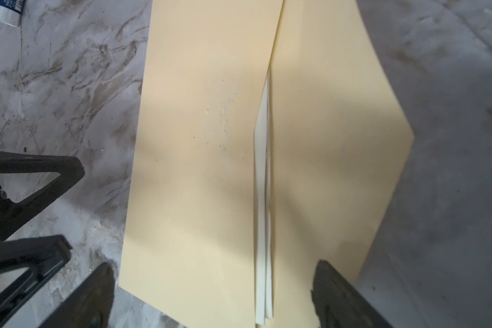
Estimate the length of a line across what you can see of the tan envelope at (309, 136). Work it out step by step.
Physical size ~ 15.7 cm
Edges: (139, 116), (409, 149)
Size in the image = sqrt((409 - 139)**2 + (149 - 116)**2) = 272 px
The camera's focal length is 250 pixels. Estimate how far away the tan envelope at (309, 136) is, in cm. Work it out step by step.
Depth = focal length * physical size / size in the image = 250 * 15.7 / 272 = 14.4 cm
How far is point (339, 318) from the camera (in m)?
0.075
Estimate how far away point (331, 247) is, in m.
0.115
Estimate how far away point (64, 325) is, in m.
0.065
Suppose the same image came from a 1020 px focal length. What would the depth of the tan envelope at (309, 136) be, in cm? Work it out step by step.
Depth = focal length * physical size / size in the image = 1020 * 15.7 / 272 = 58.9 cm
